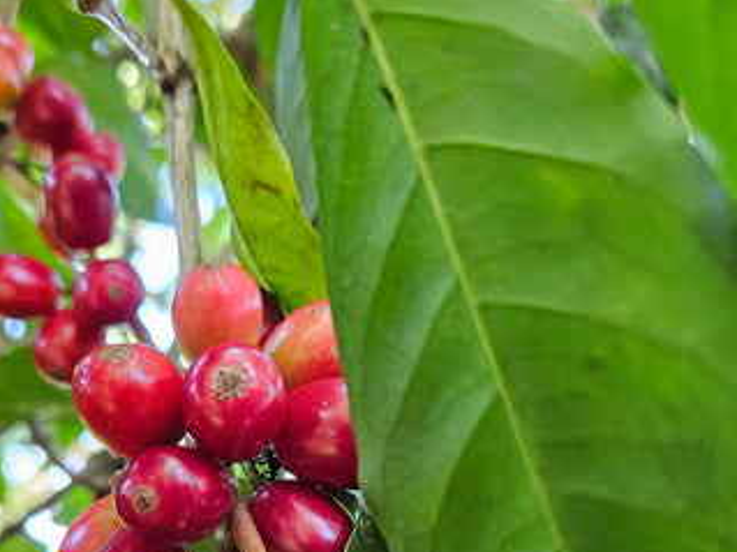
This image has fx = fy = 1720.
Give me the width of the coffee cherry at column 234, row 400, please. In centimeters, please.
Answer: 1.3 cm.
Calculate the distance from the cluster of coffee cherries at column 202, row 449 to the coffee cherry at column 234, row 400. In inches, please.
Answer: 0.4 in.
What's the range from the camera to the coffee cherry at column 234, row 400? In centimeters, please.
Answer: 21.9 cm.
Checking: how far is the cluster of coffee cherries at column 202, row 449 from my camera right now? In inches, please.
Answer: 8.9 in.
